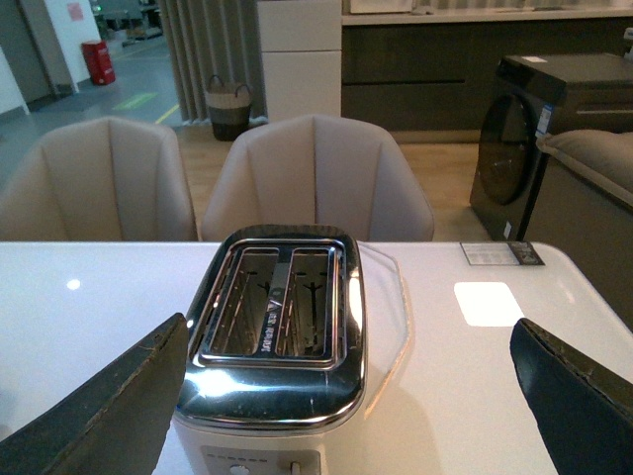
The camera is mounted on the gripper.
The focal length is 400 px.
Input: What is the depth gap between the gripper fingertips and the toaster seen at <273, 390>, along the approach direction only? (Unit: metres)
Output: Roughly 0.106 m.
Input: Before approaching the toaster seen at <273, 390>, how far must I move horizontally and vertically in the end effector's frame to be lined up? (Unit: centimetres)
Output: 3.8 cm to the left, then 15.3 cm down.
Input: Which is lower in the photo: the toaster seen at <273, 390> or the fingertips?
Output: The toaster seen at <273, 390>.
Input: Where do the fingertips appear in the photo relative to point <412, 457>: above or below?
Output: Above.
